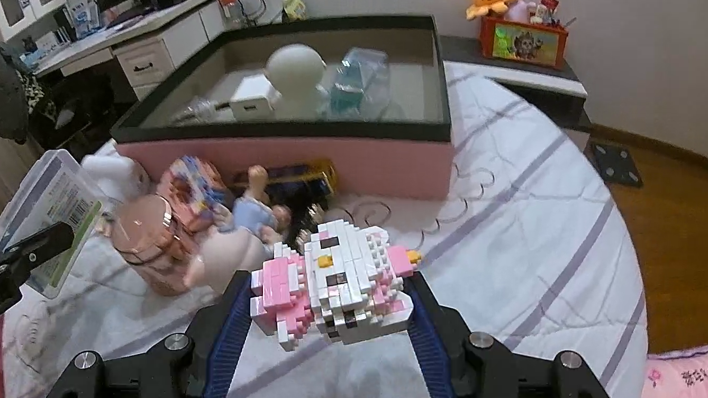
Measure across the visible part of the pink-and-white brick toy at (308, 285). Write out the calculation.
True span ~ 5.4 cm
Endpoints: (253, 292), (411, 273)
Span in pixels = sqrt((411 - 253)**2 + (292 - 273)**2) = 159 px
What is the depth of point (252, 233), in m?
0.191
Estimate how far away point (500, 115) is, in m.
0.261
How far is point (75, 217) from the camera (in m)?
0.170
